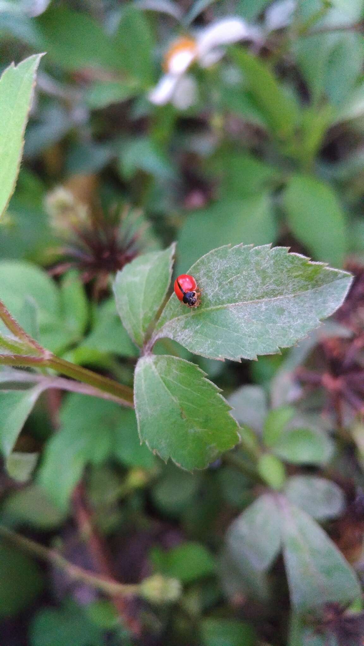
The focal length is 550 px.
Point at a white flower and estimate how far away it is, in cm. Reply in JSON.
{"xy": [198, 54], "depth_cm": 13.6}
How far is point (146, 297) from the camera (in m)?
0.086
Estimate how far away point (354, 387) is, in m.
0.116
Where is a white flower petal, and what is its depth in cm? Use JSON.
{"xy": [223, 34], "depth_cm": 12.4}
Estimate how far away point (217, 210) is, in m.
0.145
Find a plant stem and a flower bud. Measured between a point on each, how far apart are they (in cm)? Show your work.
Plant stem: at (101, 555), depth ≈ 14.2 cm
Flower bud: at (160, 589), depth ≈ 12.3 cm
Difference in the image plane ≈ 1.6 cm
Depth difference = 14.2 − 12.3 = 1.9 cm
Distance = √(difference in the image plane² + depth difference²) = √(1.6² + 1.9²) = 2.5 cm
